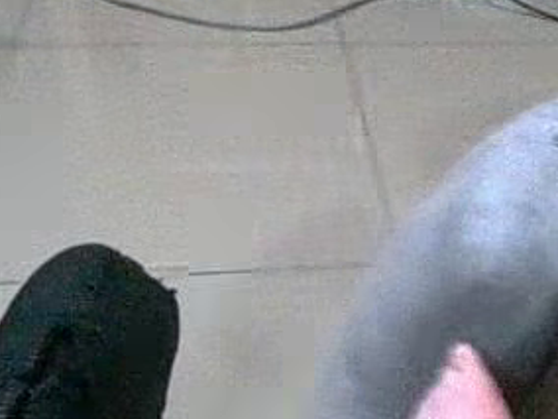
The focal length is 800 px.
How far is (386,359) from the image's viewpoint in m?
0.575

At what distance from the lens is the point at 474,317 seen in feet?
1.586

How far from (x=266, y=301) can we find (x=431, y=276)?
0.470 m

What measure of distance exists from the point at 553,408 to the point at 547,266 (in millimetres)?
88

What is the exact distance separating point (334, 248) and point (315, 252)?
0.086ft

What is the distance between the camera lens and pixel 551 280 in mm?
496

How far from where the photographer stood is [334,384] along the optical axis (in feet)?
2.160

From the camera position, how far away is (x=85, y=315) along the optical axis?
0.082 m

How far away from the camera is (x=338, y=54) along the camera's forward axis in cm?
139.4

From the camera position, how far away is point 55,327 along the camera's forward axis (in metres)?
0.079

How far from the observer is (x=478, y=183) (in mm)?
523

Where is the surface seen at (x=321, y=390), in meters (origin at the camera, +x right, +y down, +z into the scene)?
(0.038, 0.157, 0.692)

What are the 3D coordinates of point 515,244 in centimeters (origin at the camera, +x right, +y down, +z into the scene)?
(14.6, 2.2, 48.0)

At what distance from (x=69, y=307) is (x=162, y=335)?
1.5cm

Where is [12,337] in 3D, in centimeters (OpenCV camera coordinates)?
(-2.5, 1.2, 7.8)

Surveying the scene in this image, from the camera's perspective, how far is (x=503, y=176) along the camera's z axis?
52.5 cm
